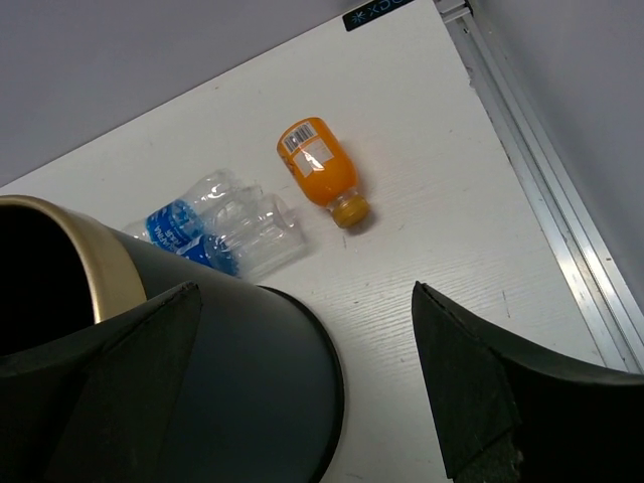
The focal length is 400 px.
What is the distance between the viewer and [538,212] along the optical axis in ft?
1.246

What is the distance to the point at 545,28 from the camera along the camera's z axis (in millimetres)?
361

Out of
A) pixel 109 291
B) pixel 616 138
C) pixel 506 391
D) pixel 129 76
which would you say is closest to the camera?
pixel 506 391

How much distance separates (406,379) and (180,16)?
517 mm

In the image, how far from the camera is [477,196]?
1.316 feet

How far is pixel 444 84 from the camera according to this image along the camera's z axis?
455 millimetres

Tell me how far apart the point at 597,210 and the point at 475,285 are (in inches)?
5.24

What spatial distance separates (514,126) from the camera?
42.3cm

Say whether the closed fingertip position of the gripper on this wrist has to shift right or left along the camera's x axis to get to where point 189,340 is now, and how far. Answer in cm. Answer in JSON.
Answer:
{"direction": "left", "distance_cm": 3.9}

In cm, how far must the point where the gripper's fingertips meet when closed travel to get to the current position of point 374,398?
26.8

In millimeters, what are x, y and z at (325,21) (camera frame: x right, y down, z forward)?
(5, -319, 552)

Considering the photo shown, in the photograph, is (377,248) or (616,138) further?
(377,248)

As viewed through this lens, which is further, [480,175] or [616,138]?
[480,175]

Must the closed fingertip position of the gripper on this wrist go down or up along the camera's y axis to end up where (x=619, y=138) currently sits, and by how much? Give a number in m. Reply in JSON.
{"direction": "up", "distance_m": 0.103}

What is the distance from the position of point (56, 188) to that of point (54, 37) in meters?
0.258

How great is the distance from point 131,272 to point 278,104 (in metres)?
0.409

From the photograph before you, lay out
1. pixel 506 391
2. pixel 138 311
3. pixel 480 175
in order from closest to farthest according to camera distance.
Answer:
pixel 506 391, pixel 138 311, pixel 480 175

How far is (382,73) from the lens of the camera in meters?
0.491

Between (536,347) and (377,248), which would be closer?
(536,347)

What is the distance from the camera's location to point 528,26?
0.394 m

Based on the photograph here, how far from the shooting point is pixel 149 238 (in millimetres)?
473

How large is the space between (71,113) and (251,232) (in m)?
0.380

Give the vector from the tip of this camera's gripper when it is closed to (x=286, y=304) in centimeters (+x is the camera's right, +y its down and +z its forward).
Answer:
(-2.9, 3.9, 23.6)

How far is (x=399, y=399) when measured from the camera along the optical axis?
36.9 centimetres

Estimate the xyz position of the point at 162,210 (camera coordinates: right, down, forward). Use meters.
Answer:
(-0.192, -0.044, 0.473)

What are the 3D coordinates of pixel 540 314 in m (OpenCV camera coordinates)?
(0.194, 0.059, 0.347)

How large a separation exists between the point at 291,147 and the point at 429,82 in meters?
0.188
